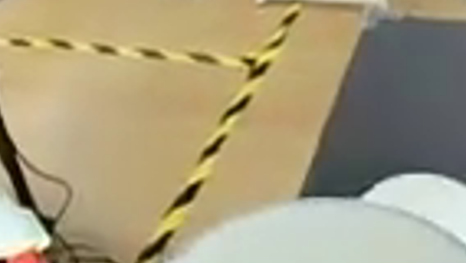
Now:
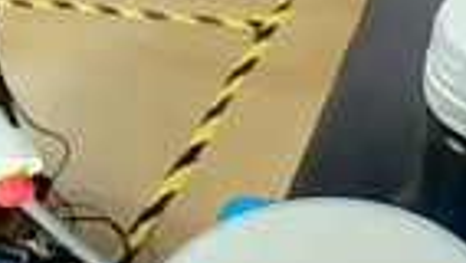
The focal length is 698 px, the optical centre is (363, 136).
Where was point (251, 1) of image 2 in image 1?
[244, 38]
